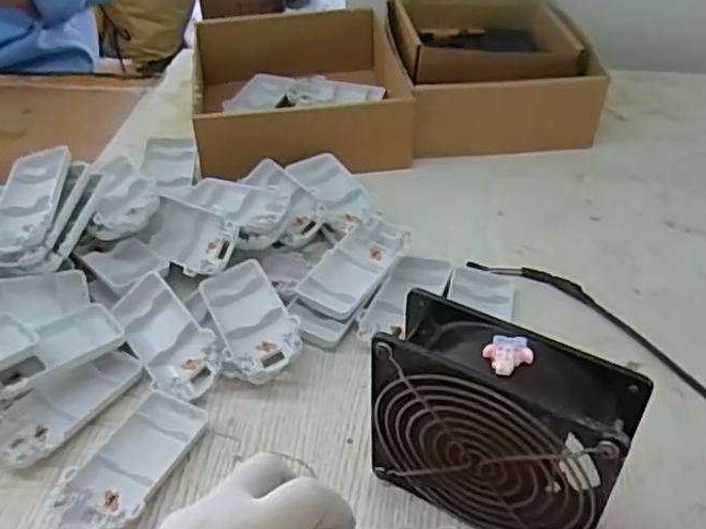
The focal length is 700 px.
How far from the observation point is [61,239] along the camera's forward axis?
1.581ft

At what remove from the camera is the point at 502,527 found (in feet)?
1.182

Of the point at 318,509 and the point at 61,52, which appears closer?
the point at 318,509

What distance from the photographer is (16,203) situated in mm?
495

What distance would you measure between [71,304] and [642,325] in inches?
15.44

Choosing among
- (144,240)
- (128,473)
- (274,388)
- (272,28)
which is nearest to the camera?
(128,473)

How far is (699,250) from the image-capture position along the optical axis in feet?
1.767

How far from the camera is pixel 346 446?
420 millimetres

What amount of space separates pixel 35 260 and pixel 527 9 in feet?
1.850

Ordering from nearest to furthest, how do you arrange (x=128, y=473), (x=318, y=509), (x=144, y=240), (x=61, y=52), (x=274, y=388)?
(x=318, y=509), (x=128, y=473), (x=274, y=388), (x=144, y=240), (x=61, y=52)

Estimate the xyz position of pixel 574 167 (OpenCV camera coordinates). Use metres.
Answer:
(0.193, -0.084, 0.620)

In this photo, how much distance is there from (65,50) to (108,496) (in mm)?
869

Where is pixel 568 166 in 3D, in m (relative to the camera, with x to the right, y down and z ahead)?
(0.189, -0.085, 0.622)

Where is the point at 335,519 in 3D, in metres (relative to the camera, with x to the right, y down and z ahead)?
(-0.008, 0.118, 0.321)

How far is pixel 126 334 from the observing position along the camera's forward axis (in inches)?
18.29

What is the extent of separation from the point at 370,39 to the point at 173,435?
18.99 inches

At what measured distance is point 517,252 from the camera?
0.541 meters

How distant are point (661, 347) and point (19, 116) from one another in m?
0.681

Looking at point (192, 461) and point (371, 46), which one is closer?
point (192, 461)

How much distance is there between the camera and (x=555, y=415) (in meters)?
0.293

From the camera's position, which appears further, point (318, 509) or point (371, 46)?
point (371, 46)

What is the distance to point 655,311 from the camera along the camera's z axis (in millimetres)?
491

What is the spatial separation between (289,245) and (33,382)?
201 mm
